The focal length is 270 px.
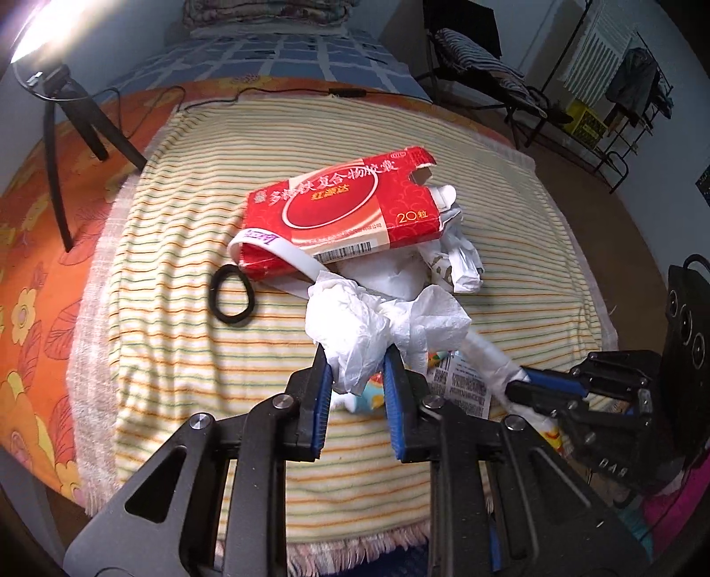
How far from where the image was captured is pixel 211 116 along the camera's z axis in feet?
0.875

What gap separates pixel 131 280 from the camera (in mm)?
156

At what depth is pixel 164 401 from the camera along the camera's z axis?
0.414 ft

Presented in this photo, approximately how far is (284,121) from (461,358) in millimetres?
311

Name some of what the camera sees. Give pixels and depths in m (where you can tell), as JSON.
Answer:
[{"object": "speaker", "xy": [688, 310]}, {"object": "crumpled white tissue", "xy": [377, 328], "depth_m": 0.098}, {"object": "black hair tie", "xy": [230, 294]}, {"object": "striped towel", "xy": [177, 310], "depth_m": 0.155}, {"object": "torn red medicine box", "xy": [342, 207], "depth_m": 0.174}]

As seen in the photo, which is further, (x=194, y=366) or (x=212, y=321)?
(x=212, y=321)

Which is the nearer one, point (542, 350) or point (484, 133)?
point (542, 350)

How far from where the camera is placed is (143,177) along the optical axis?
7.81 inches

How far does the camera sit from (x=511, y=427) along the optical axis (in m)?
0.059

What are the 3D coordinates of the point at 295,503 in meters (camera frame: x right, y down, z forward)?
(-0.036, 0.134, 0.121)

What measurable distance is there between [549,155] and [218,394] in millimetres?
2121

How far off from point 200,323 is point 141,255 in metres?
0.085

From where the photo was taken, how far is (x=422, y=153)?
0.618 ft

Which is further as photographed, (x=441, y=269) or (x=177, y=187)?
(x=177, y=187)

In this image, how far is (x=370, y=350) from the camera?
9.5 cm

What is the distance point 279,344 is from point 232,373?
0.036 m

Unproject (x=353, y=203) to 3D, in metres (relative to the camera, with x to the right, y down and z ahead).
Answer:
(-0.001, -0.051, 0.174)

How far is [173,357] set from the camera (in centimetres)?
14.0
